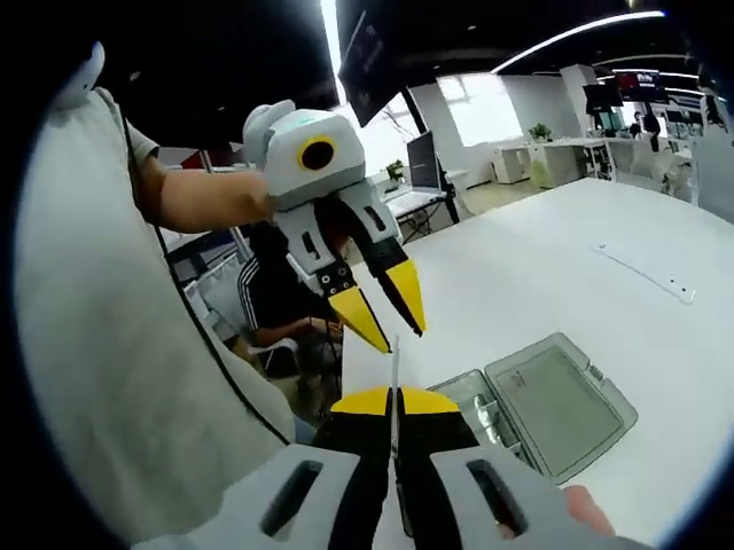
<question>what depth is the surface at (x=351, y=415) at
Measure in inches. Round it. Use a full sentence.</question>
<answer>Seen from the camera, the surface at (x=351, y=415) lies at a depth of 3 in.</answer>
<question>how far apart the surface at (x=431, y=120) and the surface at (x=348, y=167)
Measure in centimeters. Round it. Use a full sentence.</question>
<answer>Measured point to point, the surface at (x=431, y=120) and the surface at (x=348, y=167) are 480 cm apart.</answer>
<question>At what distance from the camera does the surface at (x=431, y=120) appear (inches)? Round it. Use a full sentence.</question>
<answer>In this image, the depth of the surface at (x=431, y=120) is roughly 152 in.</answer>
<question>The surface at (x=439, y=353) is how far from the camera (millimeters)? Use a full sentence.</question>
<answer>The range from the camera to the surface at (x=439, y=353) is 354 mm.</answer>
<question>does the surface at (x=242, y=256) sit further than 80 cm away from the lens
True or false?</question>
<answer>true</answer>
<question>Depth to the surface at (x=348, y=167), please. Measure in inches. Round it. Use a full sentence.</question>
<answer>The surface at (x=348, y=167) is at a depth of 6 in.</answer>
